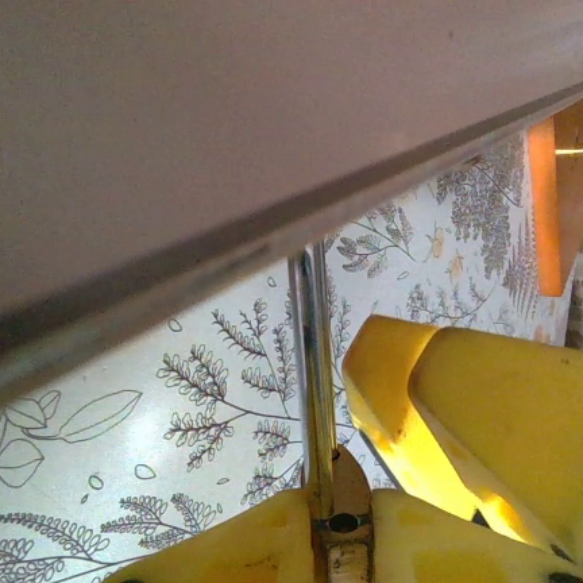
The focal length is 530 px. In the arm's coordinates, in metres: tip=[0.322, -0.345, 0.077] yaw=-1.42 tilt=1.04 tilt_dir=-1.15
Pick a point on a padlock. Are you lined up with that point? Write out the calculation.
Padlock: at (344, 574)
Where the gripper would land if it went straight down: (130, 443)
Gap right in the picture ~ -0.009 m, after correcting for the viewing angle (in raw pixels, the point is right of the landing spot)
Gap up in the picture ~ -0.003 m
Picture right, in the arm's axes = (cos(yaw), sin(yaw)) = (cos(-1.42), sin(-1.42)) = (0.150, -0.989)
Picture up, in the arm's axes = (-sin(yaw), cos(yaw)) = (0.989, 0.150)
Move = gap right * picture right + gap up * picture up = -0.009 * (0.150, -0.989) + (-0.003) * (0.989, 0.150) = (-0.004, 0.008) m
New position = tip + move = (0.322, -0.345) + (-0.004, 0.008) = (0.318, -0.337) m
Distance to move = sqrt((-0.004)**2 + 0.008**2) = 0.009 m
Lined up (within 0.02 m)? 0.009 < 0.02, so yes
